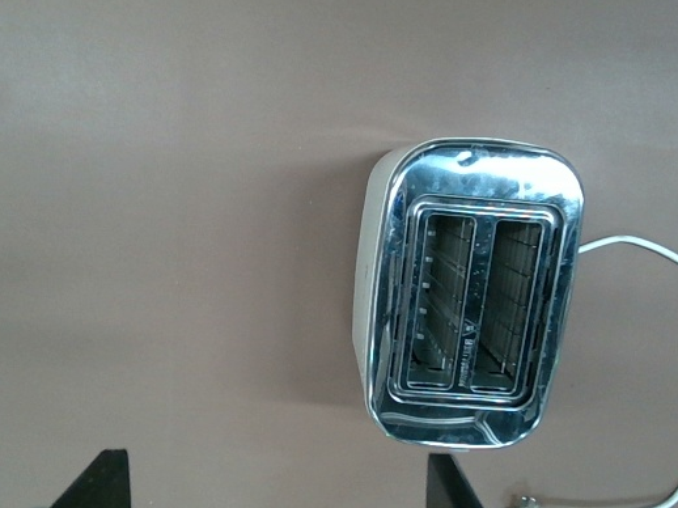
Q: How far into the scene is pixel x=642, y=122, counting from the camera, in inches? Format: JSON
A: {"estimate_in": 21.9}
Q: Which has the larger depth value, pixel x=66, y=115 or pixel x=428, y=502? Format: JSON
A: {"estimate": "pixel x=66, y=115"}
Q: Tell me the distance from the camera to pixel x=399, y=3. I need it in inches. Format: JSON
A: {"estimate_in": 20.7}
Q: Distance from camera to pixel x=164, y=228: does it exceed 40 inches? Format: JSON
A: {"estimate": false}
Q: Compute the depth of pixel x=202, y=471 in camera coordinates. I need it in inches. Format: JSON
A: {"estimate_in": 23.6}
